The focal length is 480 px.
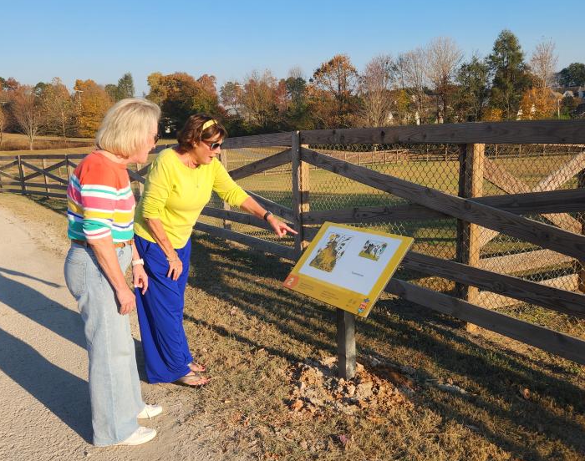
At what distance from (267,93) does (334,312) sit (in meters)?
57.3

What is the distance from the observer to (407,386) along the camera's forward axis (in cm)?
347

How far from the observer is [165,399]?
11.3ft

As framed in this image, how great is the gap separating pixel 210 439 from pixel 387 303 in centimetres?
285

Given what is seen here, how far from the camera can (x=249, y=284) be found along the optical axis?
6.05 metres

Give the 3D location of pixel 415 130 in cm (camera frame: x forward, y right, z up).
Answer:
(441, 113, 92)

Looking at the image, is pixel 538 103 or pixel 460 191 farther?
pixel 538 103

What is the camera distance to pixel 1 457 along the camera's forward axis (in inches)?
113

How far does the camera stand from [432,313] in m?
4.94

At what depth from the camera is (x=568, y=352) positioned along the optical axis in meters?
3.37

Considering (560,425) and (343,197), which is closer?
(560,425)

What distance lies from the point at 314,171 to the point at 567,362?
75.1ft

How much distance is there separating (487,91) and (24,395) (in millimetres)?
48502

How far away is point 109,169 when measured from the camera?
2.45m

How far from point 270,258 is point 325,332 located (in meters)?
2.98

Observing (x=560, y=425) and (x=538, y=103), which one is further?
(x=538, y=103)

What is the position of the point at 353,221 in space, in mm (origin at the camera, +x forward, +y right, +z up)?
(5263, 673, 96)

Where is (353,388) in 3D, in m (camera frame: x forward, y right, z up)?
(3.39, 0.43, -1.12)

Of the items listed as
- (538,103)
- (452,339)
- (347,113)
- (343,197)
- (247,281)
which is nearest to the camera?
(452,339)

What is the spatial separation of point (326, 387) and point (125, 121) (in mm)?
2267

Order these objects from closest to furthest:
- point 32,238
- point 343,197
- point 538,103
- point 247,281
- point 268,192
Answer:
point 247,281
point 32,238
point 343,197
point 268,192
point 538,103

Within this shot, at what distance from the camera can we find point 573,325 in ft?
15.1

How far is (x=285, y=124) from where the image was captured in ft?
169
